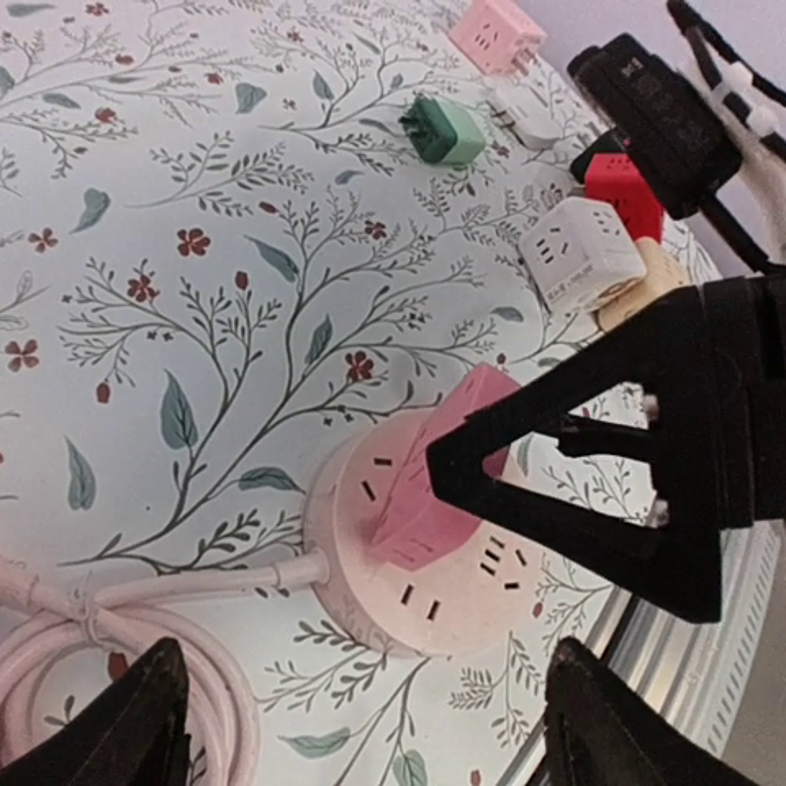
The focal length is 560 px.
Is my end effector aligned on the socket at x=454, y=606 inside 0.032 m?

no

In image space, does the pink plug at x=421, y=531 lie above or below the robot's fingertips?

above

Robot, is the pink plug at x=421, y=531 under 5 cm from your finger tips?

no

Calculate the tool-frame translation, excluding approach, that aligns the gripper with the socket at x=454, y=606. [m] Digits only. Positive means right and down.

[0.032, 0.071]

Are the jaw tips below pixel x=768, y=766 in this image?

no

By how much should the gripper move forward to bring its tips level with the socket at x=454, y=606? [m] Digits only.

0.082

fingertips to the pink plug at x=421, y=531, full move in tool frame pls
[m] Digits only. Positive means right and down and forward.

[0.016, 0.025, 0.072]

